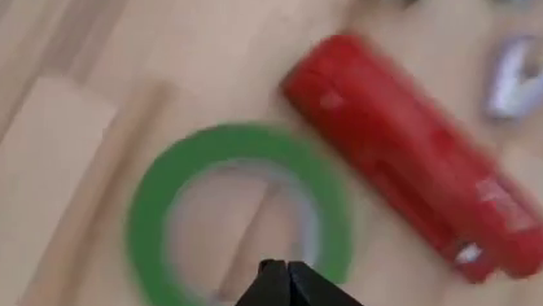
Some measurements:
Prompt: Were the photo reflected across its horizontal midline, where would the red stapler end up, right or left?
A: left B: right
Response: B

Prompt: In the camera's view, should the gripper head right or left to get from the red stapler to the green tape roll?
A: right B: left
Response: B

